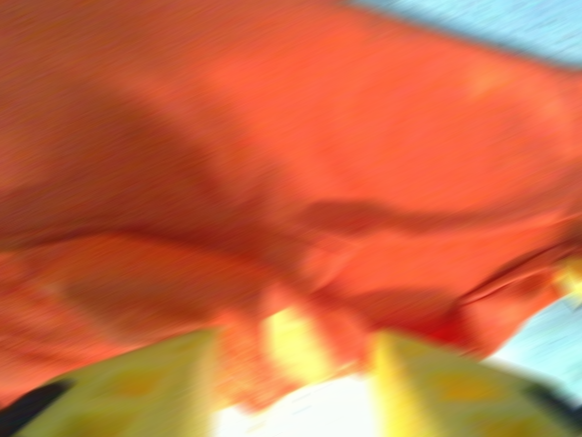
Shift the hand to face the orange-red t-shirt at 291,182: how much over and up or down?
Left: 0.3 centimetres, up: 0.5 centimetres
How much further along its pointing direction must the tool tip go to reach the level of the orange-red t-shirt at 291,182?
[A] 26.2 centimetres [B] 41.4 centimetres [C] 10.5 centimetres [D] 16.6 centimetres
C
